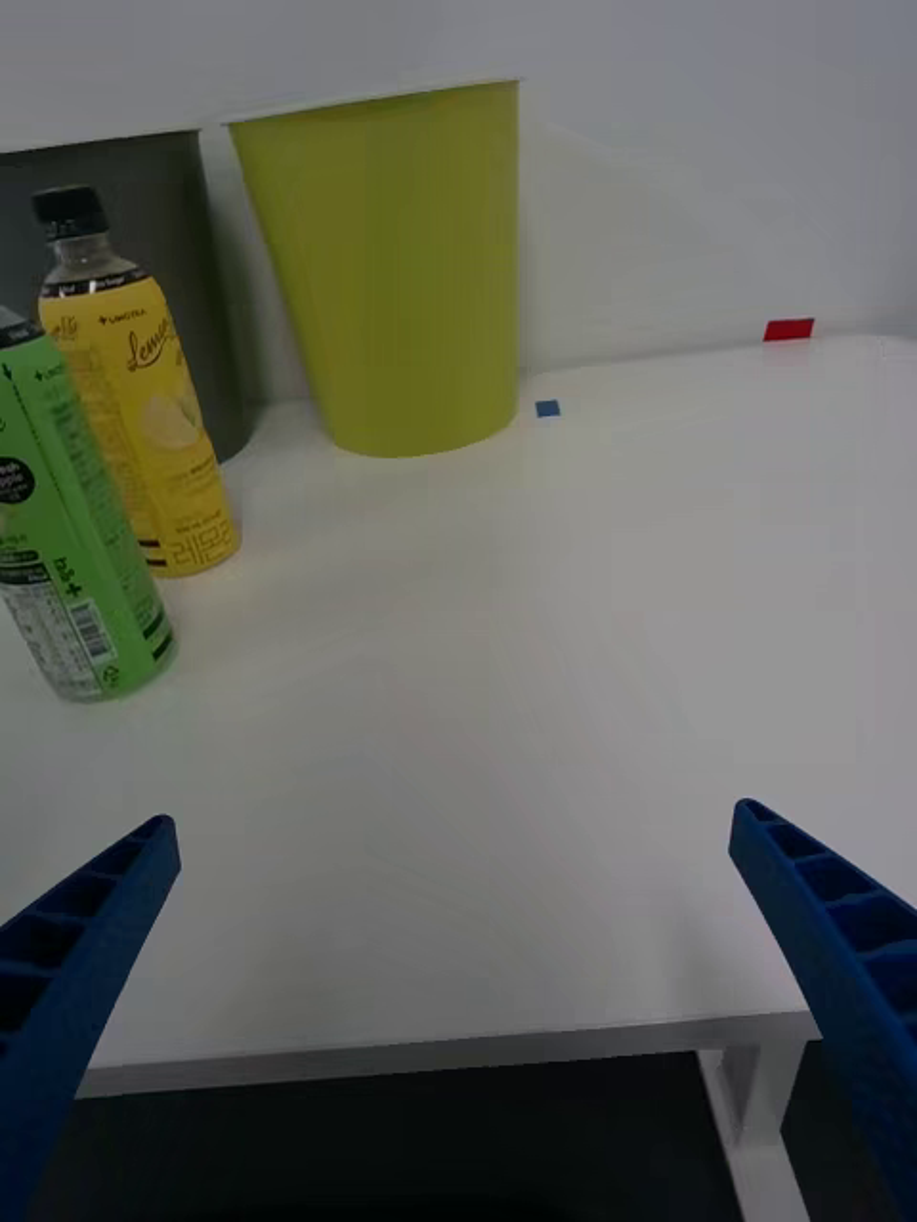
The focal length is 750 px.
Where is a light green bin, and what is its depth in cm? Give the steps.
Location: (402, 270)
Edges: (372, 101), (428, 454)
Size in the image = √((428 - 372)² + (454 - 101)²) = 357 px
True size ≈ 22.6 cm
Distance from the camera = focal length × true size / size in the image = 750 × 22.6 / 357 = 47.5 cm
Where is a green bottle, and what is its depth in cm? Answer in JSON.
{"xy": [73, 545], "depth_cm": 31.6}
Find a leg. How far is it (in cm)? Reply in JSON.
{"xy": [755, 1108], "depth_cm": 88.5}
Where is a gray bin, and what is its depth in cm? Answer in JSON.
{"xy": [214, 316], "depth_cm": 56.9}
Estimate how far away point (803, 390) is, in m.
0.593
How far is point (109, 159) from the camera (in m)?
0.458
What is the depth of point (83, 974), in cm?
10.7
